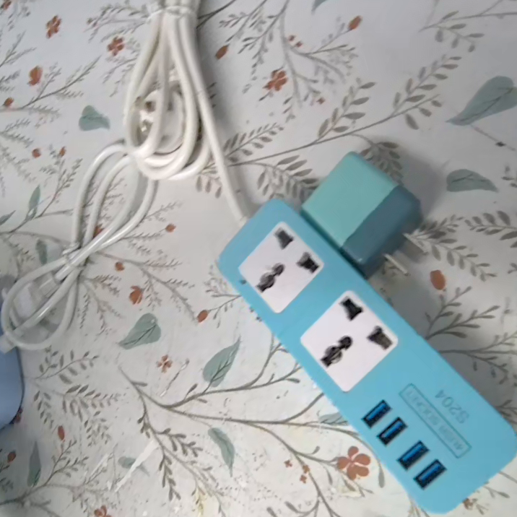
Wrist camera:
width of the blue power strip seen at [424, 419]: 48mm
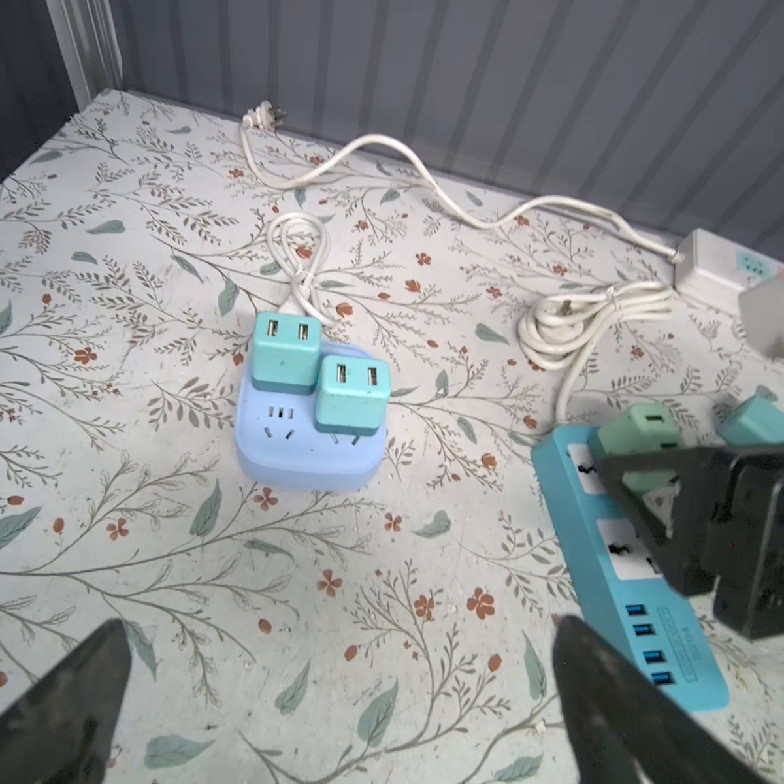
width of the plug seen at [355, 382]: 41mm
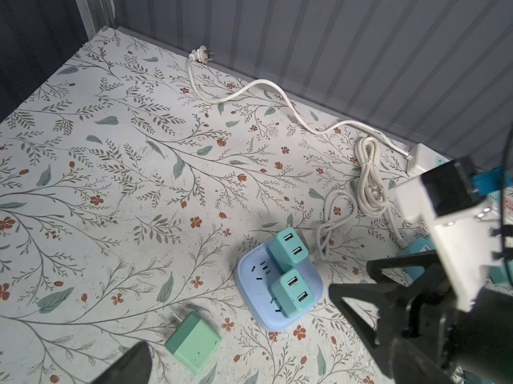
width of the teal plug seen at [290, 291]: 38mm
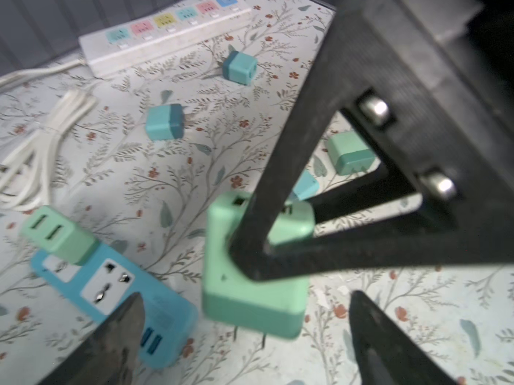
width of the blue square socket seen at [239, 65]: 51mm
